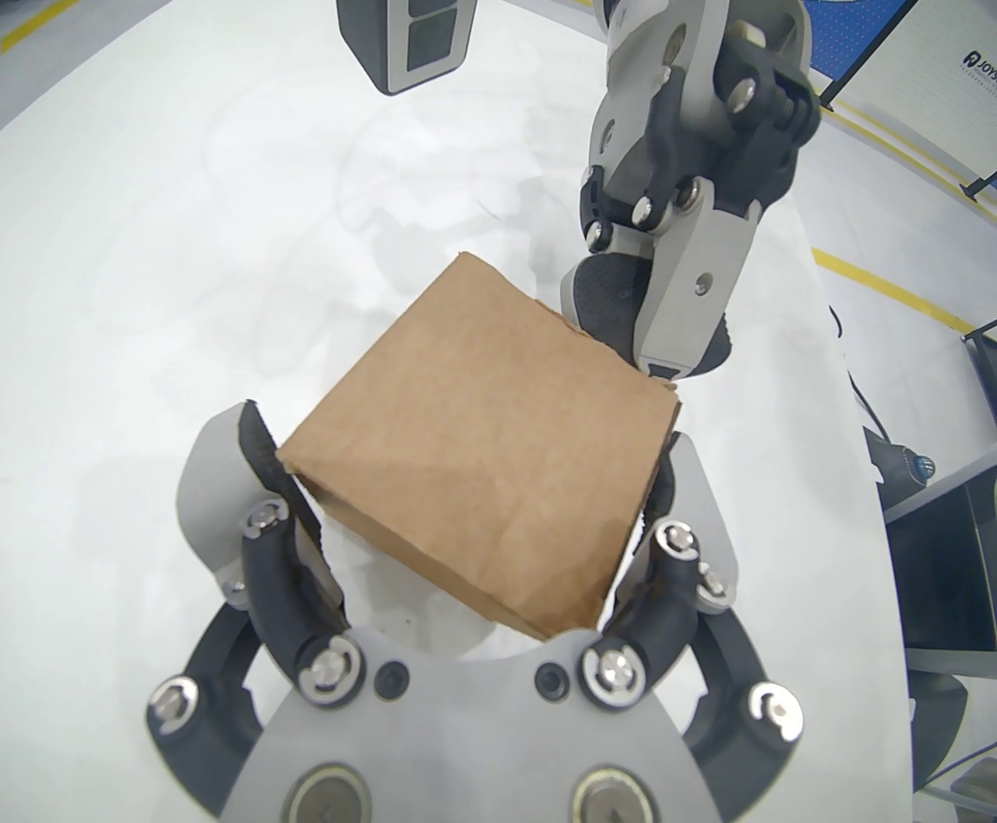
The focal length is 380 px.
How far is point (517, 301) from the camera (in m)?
0.113
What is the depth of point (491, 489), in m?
0.088
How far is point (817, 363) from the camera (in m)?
0.267
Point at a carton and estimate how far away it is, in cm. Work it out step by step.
Position in the image: (484, 458)
Opposite edges: (362, 358), (627, 537)
Span in pixels = sqrt((627 - 362)^2 + (537 - 358)^2) = 320 px
True span: about 8.1 cm
Distance = focal length * true span / span in pixels = 380 * 8.1 / 320 = 9.6 cm
